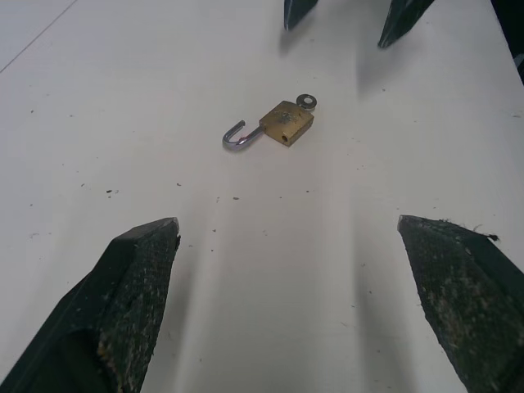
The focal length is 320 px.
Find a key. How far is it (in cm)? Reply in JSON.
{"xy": [305, 102], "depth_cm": 19.7}
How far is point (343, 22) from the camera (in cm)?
23.9
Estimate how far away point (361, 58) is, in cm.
21.7
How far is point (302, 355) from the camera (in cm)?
12.0
